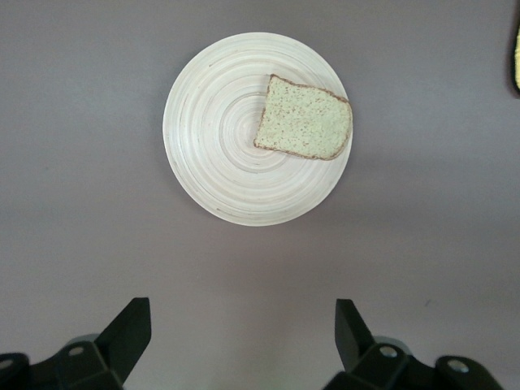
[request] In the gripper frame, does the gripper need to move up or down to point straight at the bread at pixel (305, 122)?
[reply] up
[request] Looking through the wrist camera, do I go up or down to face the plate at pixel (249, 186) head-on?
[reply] up
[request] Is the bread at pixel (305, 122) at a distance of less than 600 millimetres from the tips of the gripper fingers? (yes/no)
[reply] yes
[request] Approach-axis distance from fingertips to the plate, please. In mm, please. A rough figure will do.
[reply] 383
